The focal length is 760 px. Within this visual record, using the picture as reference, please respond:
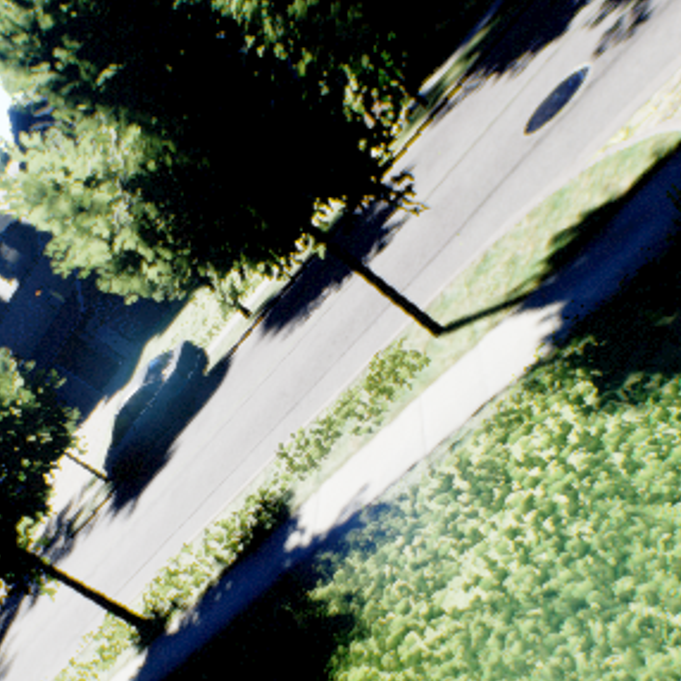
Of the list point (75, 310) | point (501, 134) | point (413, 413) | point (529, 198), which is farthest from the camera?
point (75, 310)

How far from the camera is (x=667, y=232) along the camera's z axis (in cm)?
673

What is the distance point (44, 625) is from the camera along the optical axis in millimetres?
19144

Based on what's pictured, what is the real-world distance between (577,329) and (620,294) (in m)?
0.43

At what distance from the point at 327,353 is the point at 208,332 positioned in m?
14.7

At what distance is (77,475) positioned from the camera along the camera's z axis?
1271 inches

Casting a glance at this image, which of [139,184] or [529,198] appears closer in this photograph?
[139,184]

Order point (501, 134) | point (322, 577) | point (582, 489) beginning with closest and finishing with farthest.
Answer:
point (582, 489)
point (322, 577)
point (501, 134)

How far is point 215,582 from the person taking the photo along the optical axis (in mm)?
10102

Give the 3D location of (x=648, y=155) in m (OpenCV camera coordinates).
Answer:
(2.87, -1.68, 7.90)

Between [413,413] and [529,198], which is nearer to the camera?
[413,413]

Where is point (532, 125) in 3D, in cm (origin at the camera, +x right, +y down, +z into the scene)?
(266, -298, 1176)

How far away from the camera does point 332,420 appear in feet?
34.0

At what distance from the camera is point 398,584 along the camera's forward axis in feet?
20.1

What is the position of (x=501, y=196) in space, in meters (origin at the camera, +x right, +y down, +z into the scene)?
(2.09, -1.85, 10.89)

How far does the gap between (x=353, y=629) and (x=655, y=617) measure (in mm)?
3052

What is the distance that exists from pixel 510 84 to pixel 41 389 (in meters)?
17.4

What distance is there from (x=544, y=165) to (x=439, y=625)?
672 centimetres

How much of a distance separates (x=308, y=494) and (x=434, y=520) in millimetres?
3145

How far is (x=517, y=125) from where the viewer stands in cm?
1235

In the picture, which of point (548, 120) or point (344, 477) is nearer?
point (344, 477)

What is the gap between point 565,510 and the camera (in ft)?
16.5

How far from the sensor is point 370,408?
30.7ft
